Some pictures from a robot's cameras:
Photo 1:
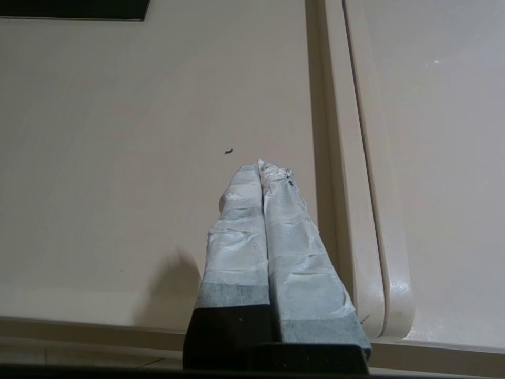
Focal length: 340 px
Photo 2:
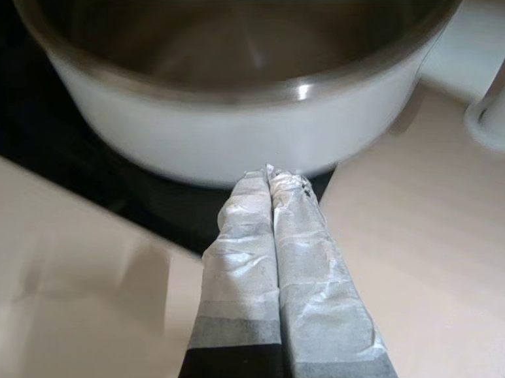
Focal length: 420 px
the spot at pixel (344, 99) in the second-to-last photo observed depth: 263mm.
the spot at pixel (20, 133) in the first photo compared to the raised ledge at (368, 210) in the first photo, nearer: The raised ledge at (368, 210) in the first photo.
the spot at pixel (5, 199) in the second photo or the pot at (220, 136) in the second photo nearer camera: The pot at (220, 136) in the second photo.
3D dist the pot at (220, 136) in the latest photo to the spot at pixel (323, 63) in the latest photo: 166mm.
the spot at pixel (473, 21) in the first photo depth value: 330mm.
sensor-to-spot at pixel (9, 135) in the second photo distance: 366mm.
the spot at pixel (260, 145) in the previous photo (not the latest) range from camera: 265mm.
